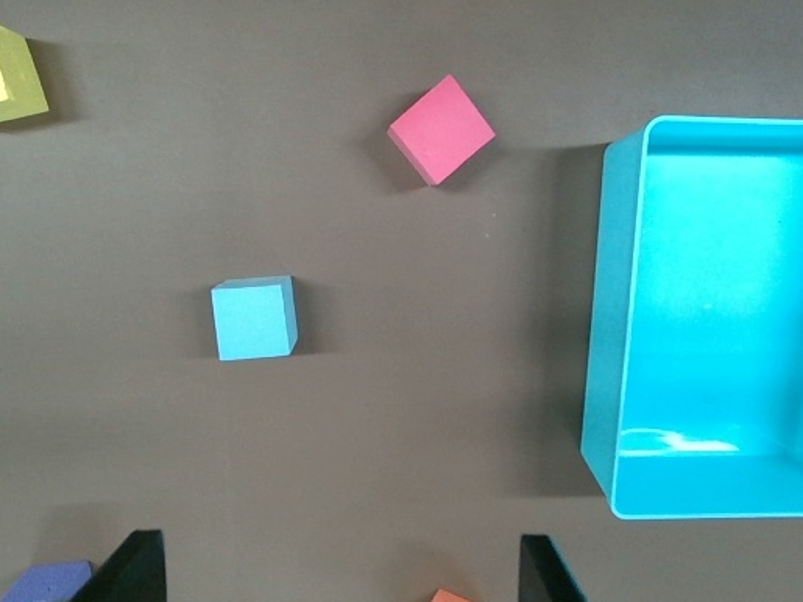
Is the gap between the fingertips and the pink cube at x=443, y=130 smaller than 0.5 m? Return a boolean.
true
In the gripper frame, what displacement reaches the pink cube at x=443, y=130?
0.058 m right, 0.177 m up, 0.328 m forward
